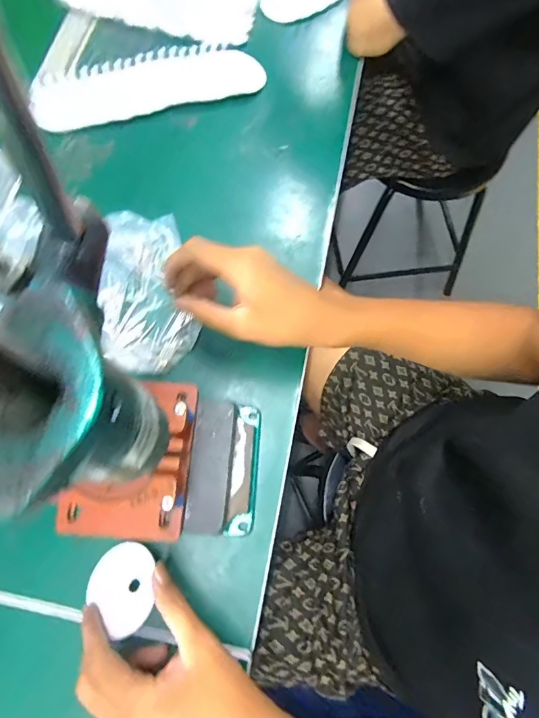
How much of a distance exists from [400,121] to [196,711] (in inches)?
33.61

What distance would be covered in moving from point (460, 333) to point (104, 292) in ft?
1.122

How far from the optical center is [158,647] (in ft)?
1.071

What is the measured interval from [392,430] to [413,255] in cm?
112.6

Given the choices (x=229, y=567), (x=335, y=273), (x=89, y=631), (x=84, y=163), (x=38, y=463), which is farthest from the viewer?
(x=335, y=273)

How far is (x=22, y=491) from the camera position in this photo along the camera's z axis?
11.0 centimetres

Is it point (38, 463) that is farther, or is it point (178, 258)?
point (178, 258)

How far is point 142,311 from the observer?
414 mm

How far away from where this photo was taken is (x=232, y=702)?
0.884ft

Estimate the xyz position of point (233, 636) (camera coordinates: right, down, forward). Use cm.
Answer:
(-2.9, 22.6, 33.7)

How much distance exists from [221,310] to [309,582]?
0.368m

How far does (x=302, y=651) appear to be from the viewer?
464 millimetres

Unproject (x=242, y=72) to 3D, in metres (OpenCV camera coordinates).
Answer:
(-0.033, -0.348, 0.503)

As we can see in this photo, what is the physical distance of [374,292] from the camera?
1.237m

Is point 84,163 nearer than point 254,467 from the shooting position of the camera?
No

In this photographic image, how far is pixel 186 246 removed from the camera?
0.305 m

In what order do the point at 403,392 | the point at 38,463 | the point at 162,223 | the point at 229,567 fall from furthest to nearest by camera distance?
the point at 403,392 > the point at 162,223 > the point at 229,567 > the point at 38,463

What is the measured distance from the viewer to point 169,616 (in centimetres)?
30.0

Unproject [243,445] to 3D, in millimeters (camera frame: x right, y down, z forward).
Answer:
(-22, 74, 356)

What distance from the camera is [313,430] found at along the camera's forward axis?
36.55 inches

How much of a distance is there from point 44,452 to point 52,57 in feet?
1.917

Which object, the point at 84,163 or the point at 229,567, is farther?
the point at 84,163

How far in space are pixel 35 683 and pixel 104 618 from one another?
0.283 m
